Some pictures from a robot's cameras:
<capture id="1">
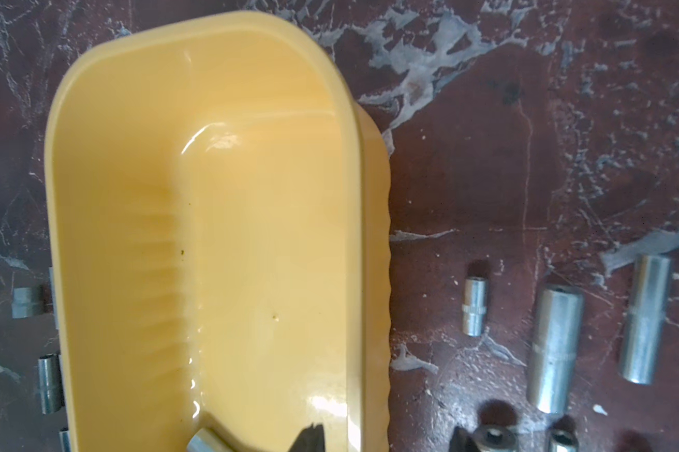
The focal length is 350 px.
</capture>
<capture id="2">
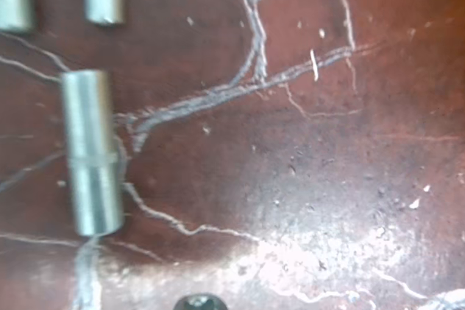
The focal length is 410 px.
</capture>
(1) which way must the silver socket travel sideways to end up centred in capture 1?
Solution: left
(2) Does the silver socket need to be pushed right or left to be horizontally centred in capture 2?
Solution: right
